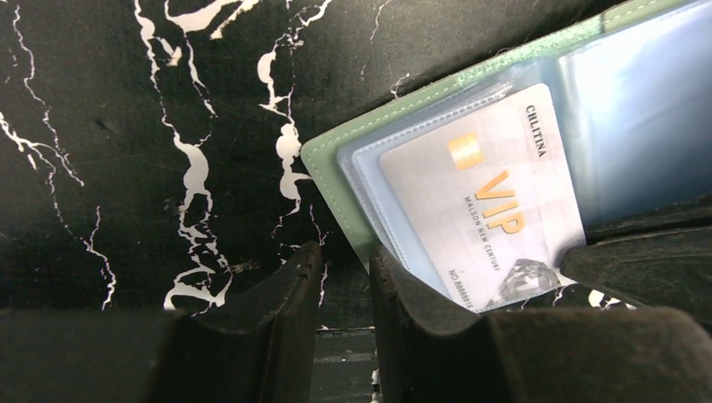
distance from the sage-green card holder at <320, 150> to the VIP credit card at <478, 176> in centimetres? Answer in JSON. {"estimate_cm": 5.4}
